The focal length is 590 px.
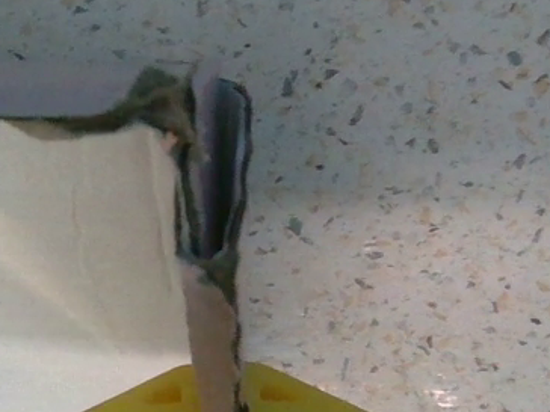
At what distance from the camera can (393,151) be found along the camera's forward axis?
0.13 meters

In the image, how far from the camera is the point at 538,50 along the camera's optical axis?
0.422 ft

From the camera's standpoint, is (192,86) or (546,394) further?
(546,394)

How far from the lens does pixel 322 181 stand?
0.442ft

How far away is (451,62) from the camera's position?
12.9 centimetres

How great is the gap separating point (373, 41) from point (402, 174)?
30mm

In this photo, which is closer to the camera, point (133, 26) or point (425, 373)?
point (133, 26)

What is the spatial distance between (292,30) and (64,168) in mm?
59

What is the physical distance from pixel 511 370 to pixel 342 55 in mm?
84

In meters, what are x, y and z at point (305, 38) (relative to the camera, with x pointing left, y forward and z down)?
(-0.006, 0.127, -0.036)

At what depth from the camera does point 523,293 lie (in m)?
0.14

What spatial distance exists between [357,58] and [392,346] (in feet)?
0.22

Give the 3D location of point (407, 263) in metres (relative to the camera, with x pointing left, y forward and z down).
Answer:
(-0.030, 0.140, 0.013)

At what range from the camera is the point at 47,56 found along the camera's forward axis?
12.6cm

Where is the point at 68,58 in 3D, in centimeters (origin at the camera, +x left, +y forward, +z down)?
(4.6, 12.7, -3.3)

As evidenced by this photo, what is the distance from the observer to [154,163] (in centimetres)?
12.8

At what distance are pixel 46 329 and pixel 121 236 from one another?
32mm

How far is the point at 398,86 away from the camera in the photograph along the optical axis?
13.0 centimetres

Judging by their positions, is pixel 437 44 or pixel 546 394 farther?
pixel 546 394

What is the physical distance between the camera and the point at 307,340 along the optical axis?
144 millimetres

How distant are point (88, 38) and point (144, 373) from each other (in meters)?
0.08
